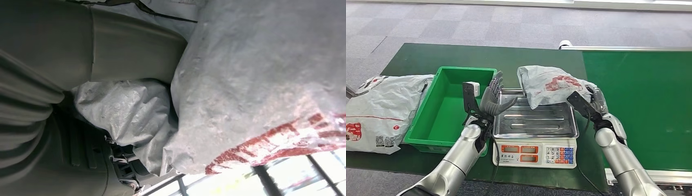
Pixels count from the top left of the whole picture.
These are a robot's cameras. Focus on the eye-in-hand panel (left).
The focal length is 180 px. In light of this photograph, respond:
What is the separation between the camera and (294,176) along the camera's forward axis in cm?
220.3

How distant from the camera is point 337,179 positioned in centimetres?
197.2

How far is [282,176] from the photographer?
2.28 m

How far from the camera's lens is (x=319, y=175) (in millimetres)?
2071

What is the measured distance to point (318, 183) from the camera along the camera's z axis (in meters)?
2.05

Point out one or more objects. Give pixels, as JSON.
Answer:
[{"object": "parcel", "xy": [253, 81]}]
